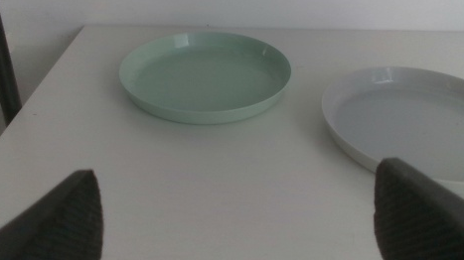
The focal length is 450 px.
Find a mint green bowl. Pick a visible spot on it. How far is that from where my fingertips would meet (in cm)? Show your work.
Where the fingertips would meet: pixel (242, 198), depth ≈ 11.9 cm
Mint green bowl: pixel (204, 77), depth ≈ 52.7 cm
Ahead = object depth - fingertip depth = 52.7 - 11.9 = 40.8 cm
Right of the fingertips ≈ -3.1 cm
Down from the fingertips ≈ -3.5 cm
Straight-line distance = √(ahead² + right² + down²) = √(40.8² + (-3.1)² + (-3.5)²) = 41.1 cm
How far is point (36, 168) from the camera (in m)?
0.387
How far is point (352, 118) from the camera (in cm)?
45.2
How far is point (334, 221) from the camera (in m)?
0.335
